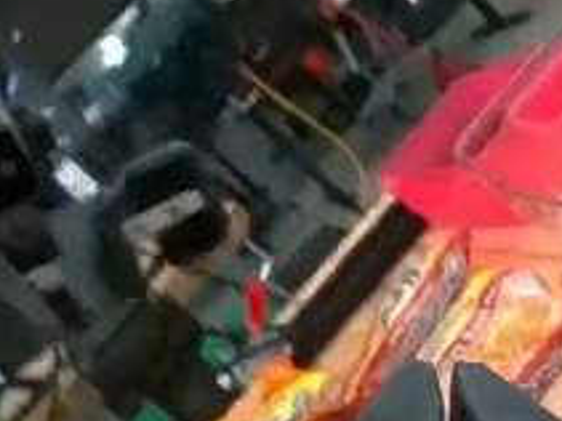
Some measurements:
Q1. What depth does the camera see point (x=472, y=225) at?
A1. 0.560 metres.

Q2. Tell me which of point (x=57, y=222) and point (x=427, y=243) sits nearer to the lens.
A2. Point (x=57, y=222).

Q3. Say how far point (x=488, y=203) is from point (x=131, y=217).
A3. 0.225 metres.

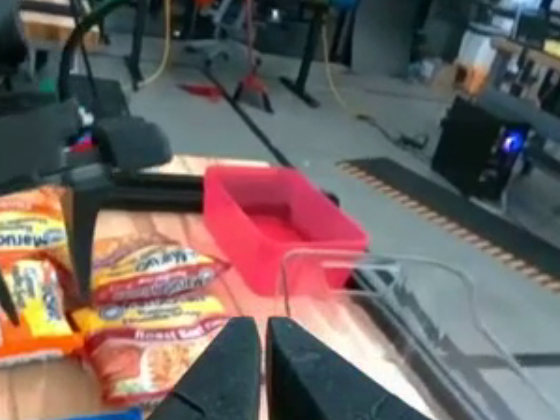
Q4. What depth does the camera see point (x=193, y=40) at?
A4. 4.707 metres.

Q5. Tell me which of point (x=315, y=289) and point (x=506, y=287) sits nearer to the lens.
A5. Point (x=315, y=289).

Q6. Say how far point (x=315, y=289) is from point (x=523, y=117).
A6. 3.261 metres.

